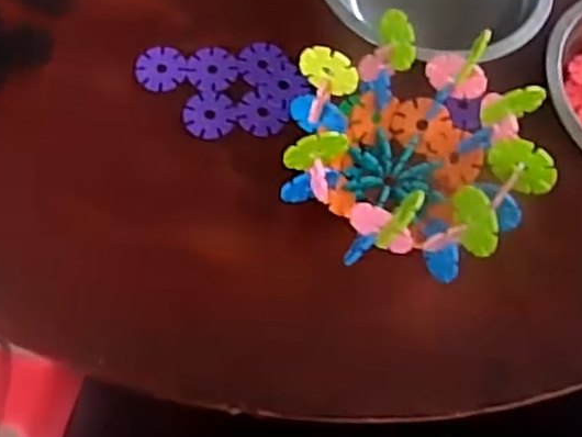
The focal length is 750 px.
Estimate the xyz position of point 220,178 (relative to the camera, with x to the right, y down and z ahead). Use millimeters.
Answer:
(-42, -24, 439)

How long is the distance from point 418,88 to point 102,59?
0.196 m

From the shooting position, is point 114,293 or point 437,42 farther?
point 437,42

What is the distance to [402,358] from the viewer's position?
1.364ft

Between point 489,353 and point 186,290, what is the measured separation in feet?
0.531

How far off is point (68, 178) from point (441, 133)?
21.5cm

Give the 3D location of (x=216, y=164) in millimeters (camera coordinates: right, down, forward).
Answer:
(-44, -33, 442)

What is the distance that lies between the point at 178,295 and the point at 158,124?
10.3 centimetres

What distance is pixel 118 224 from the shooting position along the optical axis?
16.71 inches

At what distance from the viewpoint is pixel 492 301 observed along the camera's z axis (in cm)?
42.3

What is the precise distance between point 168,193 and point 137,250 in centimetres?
3.7

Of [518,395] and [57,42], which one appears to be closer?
[518,395]

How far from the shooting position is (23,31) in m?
0.463

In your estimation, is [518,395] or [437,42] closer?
[518,395]

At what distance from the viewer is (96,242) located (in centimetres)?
42.0

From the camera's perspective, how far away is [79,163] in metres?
0.437

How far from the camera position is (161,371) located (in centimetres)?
40.5

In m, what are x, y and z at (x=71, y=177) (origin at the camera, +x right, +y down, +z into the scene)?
(-0.128, -0.024, 0.434)

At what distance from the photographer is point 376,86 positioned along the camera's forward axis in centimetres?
42.0

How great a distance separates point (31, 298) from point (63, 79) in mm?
138

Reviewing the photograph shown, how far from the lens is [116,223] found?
42.4 centimetres
